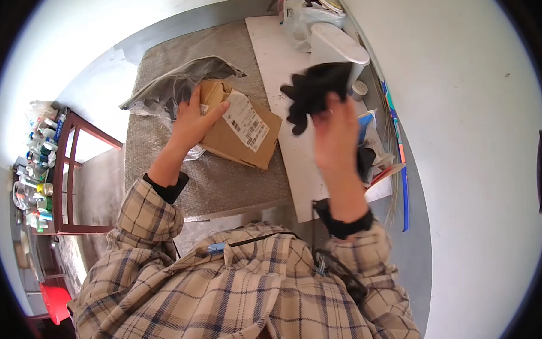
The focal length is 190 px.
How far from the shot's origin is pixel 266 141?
1.510 feet

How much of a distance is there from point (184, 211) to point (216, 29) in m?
0.898

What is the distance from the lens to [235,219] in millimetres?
1310

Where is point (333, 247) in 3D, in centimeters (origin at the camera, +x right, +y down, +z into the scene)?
(10.4, 12.9, 27.6)

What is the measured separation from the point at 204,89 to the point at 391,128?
0.521 m

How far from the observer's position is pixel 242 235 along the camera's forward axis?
0.992 feet

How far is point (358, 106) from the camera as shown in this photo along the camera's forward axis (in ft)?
1.872

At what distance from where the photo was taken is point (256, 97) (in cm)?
59.4

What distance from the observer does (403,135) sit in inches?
16.97

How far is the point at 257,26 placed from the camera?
69.3cm

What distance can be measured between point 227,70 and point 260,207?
0.372 metres

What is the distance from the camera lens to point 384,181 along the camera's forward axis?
1.712 feet

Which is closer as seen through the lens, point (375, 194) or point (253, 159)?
point (253, 159)

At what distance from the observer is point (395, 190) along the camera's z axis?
49.7 centimetres

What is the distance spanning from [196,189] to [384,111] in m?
0.626

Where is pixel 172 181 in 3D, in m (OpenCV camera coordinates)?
(-0.174, 0.022, 0.295)

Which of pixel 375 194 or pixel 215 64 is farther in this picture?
pixel 375 194

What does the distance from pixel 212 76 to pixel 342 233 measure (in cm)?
42.4

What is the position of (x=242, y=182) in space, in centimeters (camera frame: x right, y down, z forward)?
(-8.2, 3.8, 52.4)

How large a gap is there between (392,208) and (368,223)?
376 mm
